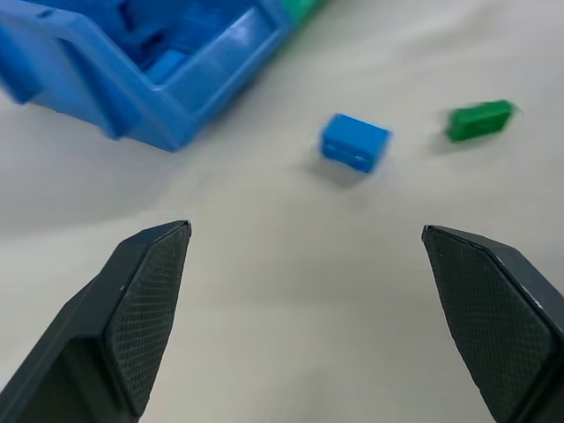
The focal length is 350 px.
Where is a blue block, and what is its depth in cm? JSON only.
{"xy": [355, 143], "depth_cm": 17.3}
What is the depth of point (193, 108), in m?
0.180
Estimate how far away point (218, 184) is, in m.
0.179
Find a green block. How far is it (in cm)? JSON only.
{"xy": [488, 118], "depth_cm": 17.6}
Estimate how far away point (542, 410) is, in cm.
6.0
